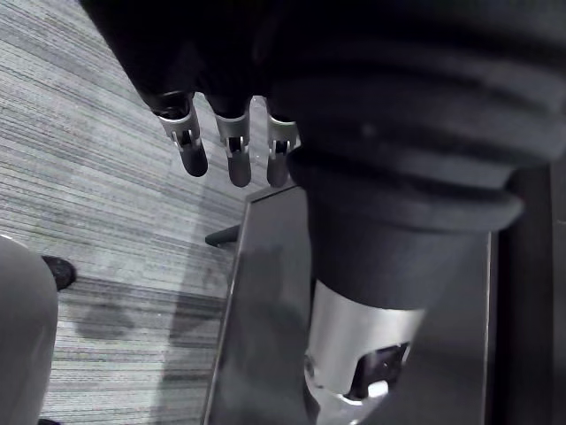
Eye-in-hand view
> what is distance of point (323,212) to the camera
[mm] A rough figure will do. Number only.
60
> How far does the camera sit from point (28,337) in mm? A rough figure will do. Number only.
147
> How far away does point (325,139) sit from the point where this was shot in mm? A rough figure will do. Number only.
54
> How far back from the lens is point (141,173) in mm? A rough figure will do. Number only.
561
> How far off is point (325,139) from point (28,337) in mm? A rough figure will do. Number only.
198
